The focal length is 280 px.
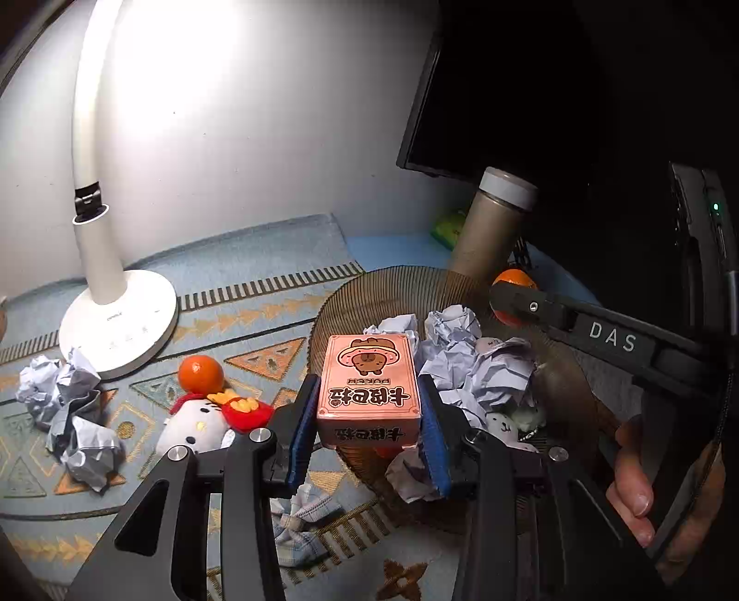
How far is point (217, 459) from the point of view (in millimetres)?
70

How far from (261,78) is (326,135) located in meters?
0.127

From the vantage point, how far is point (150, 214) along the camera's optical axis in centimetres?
26.2

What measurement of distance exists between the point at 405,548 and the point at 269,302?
0.916 ft

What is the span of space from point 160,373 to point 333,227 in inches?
12.66

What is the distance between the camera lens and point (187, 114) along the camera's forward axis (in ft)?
0.708

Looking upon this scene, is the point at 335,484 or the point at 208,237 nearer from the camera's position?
the point at 335,484

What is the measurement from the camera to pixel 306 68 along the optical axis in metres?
0.254

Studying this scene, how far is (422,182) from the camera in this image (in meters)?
0.491

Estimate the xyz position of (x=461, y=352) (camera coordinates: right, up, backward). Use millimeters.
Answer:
(86, -39, -244)

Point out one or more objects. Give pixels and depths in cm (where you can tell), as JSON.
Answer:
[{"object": "small orange mandarin", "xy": [201, 375], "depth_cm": 18.1}, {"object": "patterned blue mat", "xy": [259, 287], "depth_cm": 32.7}, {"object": "brown ribbed glass plate", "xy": [370, 287]}]

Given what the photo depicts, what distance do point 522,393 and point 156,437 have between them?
287 mm

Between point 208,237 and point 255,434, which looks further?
point 208,237

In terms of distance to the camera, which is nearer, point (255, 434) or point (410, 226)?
point (255, 434)

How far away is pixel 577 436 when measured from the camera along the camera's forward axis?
0.614ft

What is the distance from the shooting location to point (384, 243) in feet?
1.632

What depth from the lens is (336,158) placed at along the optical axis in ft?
1.215

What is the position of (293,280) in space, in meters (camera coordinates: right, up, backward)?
(-0.092, 0.035, -0.353)
